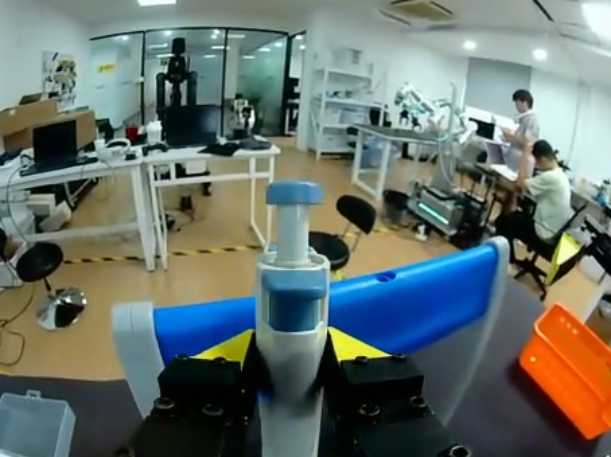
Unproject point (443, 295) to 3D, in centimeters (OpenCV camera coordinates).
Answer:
(10.1, 4.9, 18.8)

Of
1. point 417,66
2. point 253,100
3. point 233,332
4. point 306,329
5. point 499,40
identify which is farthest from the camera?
point 253,100

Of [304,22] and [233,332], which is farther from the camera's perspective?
[304,22]

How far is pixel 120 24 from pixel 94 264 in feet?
15.74

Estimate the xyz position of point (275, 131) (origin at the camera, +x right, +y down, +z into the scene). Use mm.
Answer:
(-626, -2070, 5800)

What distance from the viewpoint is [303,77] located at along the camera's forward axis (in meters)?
4.40

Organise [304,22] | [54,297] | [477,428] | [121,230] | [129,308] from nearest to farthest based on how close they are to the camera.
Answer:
[129,308]
[477,428]
[54,297]
[121,230]
[304,22]

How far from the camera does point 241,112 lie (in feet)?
5.29

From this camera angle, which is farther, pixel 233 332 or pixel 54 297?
pixel 54 297

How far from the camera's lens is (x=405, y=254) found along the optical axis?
2185mm

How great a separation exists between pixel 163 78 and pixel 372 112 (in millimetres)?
3602

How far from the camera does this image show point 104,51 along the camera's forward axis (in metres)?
3.56

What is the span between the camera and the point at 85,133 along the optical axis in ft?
7.69

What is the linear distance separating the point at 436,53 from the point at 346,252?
214.05 inches

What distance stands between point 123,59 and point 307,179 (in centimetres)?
423.3

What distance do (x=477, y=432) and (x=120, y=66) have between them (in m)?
6.11

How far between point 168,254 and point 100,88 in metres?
4.49

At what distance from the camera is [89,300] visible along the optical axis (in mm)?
1321

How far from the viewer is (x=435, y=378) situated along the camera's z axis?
378 millimetres

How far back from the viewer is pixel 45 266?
98.2 cm

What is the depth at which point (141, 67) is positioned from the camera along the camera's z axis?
405.3 cm

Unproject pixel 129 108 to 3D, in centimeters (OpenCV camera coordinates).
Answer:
(-329.2, -229.0, 431.5)
